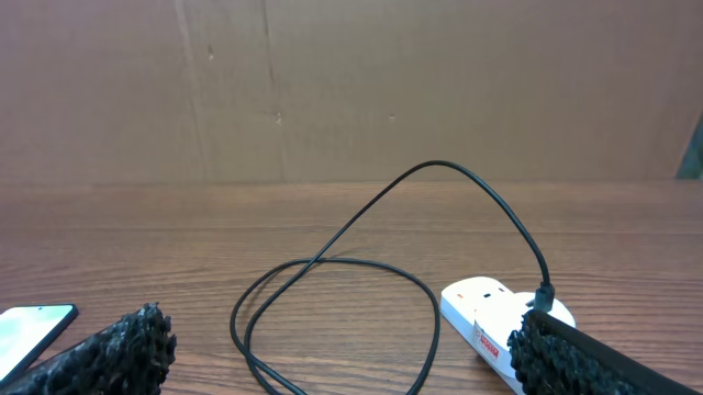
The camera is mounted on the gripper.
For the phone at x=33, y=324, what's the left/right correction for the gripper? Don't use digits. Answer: left: twelve inches
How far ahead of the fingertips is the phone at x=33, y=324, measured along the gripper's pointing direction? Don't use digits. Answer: seven inches
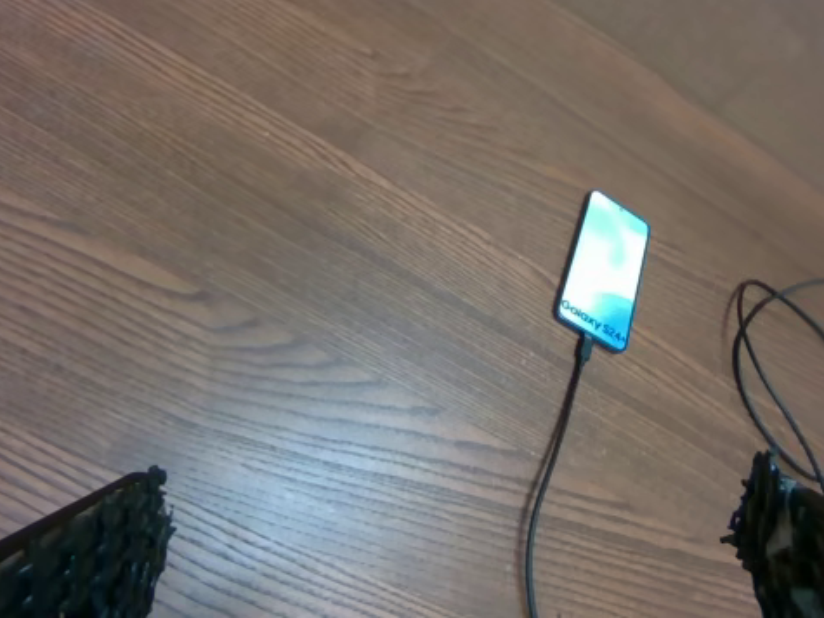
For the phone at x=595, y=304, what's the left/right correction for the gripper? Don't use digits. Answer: right: six inches
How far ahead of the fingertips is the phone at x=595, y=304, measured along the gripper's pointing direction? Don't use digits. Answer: fifteen inches
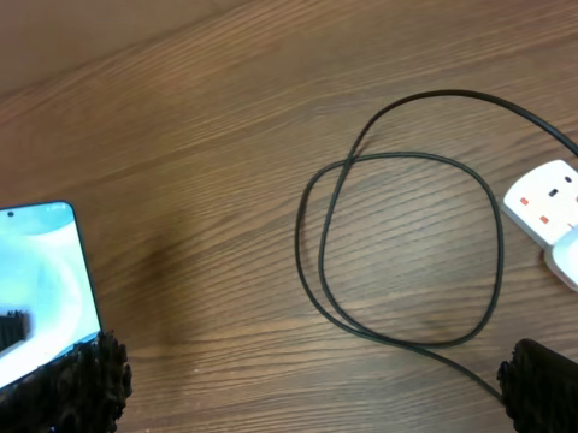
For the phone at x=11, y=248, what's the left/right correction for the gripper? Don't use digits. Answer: left: eight inches
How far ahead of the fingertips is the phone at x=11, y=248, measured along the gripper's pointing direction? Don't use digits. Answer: six inches
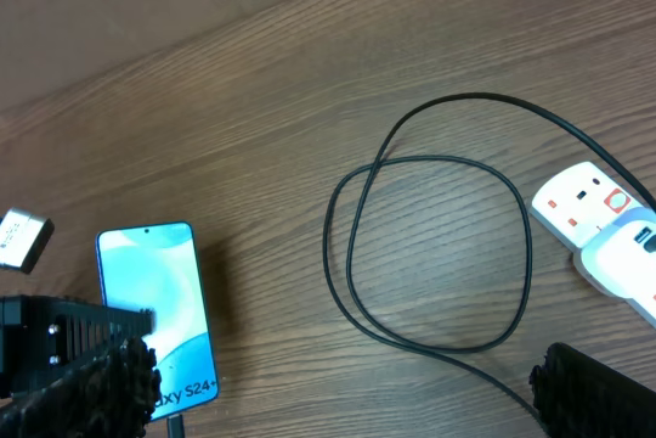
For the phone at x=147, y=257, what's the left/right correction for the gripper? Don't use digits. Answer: left: seven inches
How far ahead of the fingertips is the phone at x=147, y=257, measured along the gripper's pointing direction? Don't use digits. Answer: eight inches
